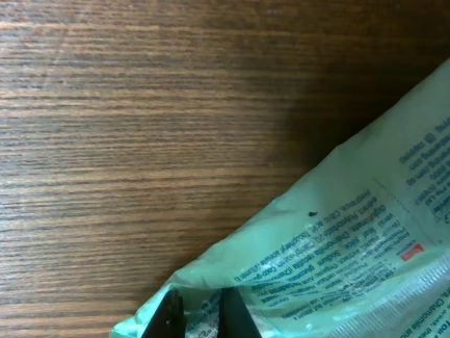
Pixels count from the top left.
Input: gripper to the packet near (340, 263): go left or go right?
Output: The packet near (340, 263)? right.
